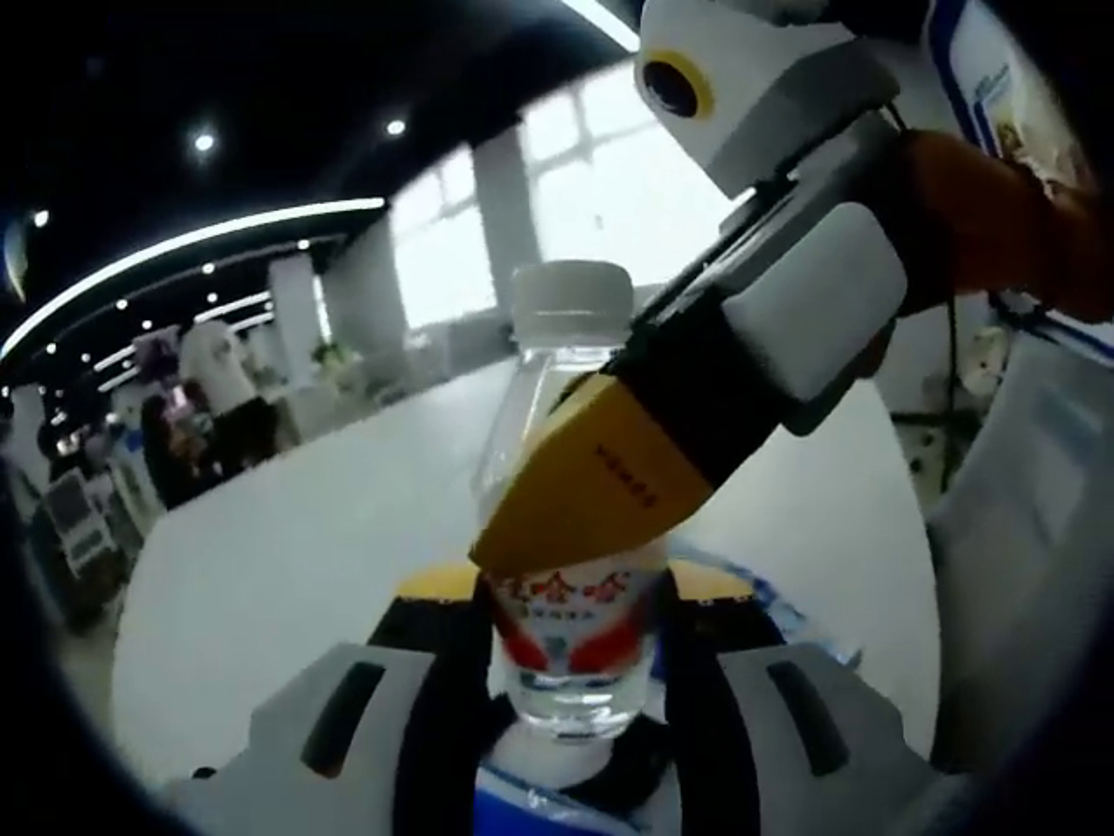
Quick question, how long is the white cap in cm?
Approx. 3.2 centimeters
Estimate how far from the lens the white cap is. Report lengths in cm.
Approx. 9.1 centimeters
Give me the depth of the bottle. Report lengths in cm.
Approx. 8.4 centimeters
